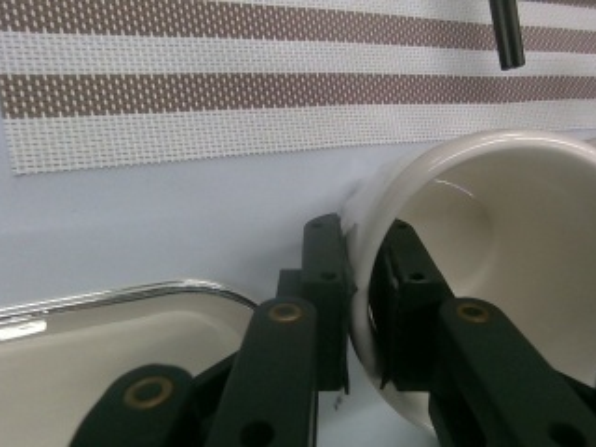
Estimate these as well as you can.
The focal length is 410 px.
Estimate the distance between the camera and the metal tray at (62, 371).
10.8 centimetres

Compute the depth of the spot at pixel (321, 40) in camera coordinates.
14.0 centimetres

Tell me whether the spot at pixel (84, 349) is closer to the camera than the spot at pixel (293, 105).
yes

